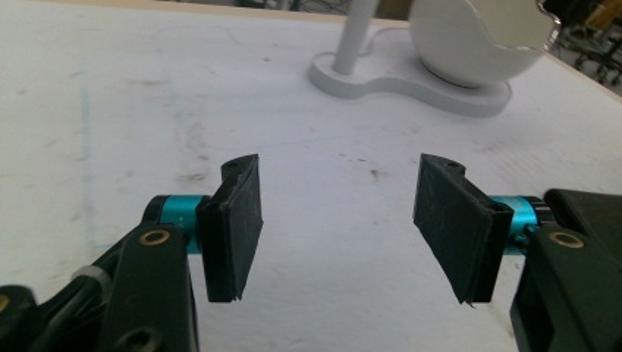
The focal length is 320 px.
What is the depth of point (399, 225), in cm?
19.9
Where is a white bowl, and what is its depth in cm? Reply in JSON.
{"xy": [480, 38], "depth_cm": 27.4}
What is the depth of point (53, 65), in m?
0.223
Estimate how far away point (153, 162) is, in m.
0.186
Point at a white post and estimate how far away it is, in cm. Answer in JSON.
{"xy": [348, 43], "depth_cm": 27.1}
